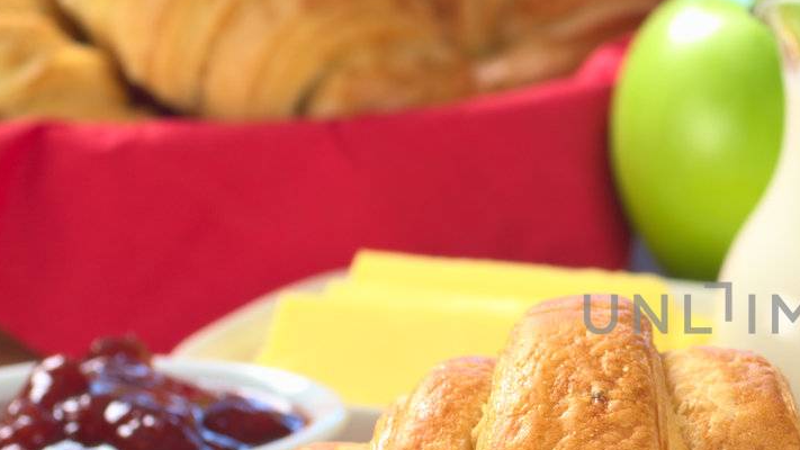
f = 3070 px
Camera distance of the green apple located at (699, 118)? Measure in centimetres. 63.4 centimetres or so.
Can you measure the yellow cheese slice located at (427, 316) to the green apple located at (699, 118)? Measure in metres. The distance is about 0.104 metres.
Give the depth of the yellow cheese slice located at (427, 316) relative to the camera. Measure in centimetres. Roughly 54.9 centimetres.
